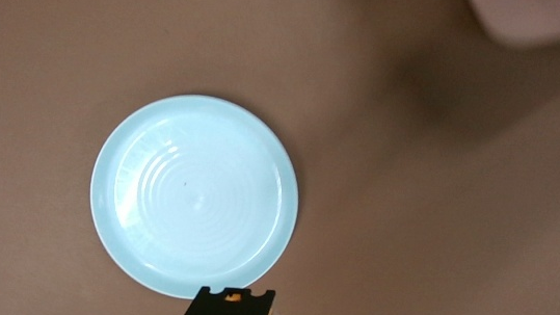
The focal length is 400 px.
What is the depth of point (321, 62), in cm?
35.8
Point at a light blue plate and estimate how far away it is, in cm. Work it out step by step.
Position in the image: (195, 190)
Edge pixels: (92, 217), (293, 173)
Apparent size = √((293 - 92)² + (217 - 173)²) = 206 px
True size ≈ 18.6 cm
Distance from the camera = focal length · true size / apparent size = 400 · 18.6 / 206 = 36.1 cm
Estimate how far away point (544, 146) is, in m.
0.384
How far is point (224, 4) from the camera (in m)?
0.343
